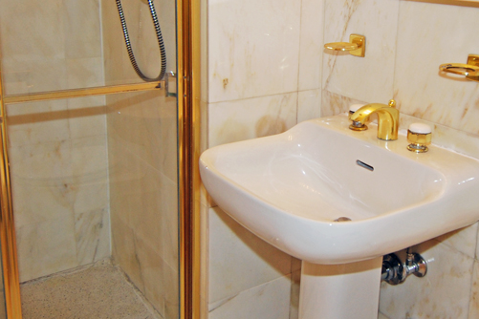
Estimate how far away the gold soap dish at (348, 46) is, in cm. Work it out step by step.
Opposite edges: (324, 44), (365, 52)
Physical size ≈ 11.4 cm
Size in the image = √((365 - 324)² + (52 - 44)²) = 42 px
Focal length ≈ 590 px
Depth = focal length × physical size / size in the image = 590 × 11.4 / 42 = 160.1 cm
